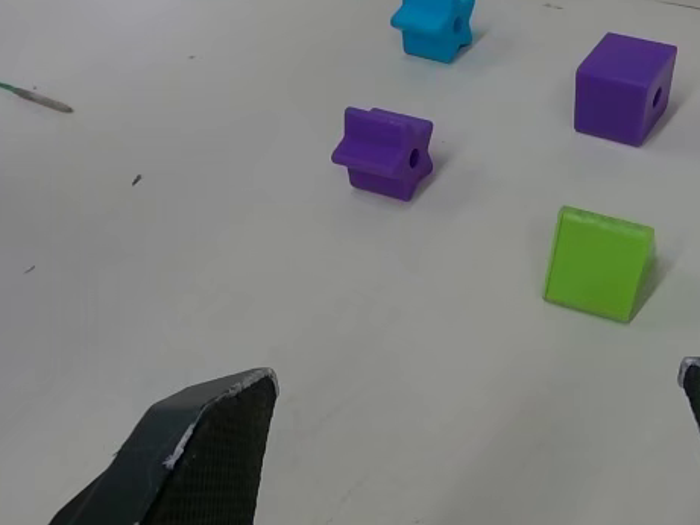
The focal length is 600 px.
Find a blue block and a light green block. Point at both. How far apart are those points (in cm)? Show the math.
Blue block: pixel (431, 17), depth: about 28.2 cm
Light green block: pixel (600, 252), depth: about 18.2 cm
Gap across the image: about 13.6 cm
Depth gap = 28.2 - 18.2 = 10.0 cm
Total distance = sqrt(gap across the image^2 + depth gap^2) = sqrt(13.6^2 + 10.0^2) = 16.9 cm
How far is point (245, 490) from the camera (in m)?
0.086
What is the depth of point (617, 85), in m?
0.222
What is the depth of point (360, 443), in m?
0.176
